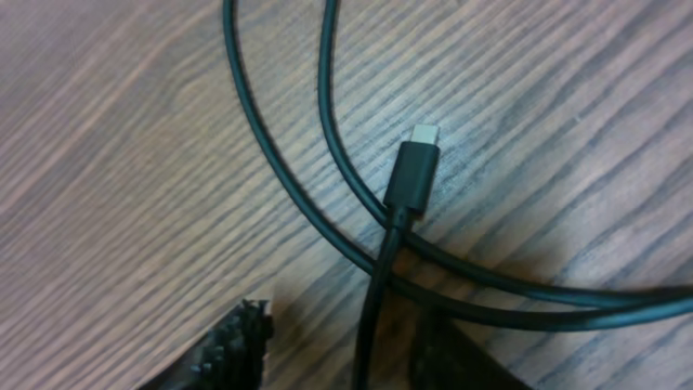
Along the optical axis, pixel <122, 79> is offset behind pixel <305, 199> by 1.0 inches.
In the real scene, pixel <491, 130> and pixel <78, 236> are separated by 6.3 inches, point to point.
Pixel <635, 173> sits 3.9 inches from the camera.
